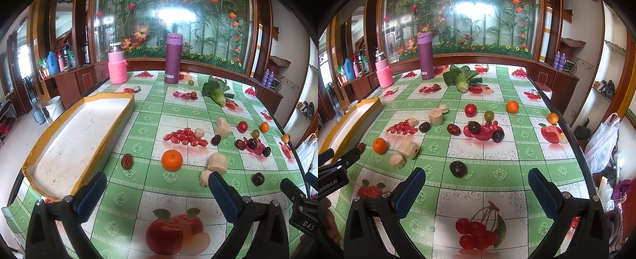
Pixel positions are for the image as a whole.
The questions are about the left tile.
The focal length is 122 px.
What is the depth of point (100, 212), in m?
0.141
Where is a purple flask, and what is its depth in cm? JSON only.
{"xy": [174, 59], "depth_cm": 40.5}
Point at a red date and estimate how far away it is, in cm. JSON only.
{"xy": [126, 161], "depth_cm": 19.5}
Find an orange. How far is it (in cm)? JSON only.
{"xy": [172, 160], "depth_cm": 18.6}
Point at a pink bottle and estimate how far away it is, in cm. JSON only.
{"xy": [117, 66], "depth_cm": 41.7}
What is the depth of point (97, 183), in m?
0.087
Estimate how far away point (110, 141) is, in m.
0.199
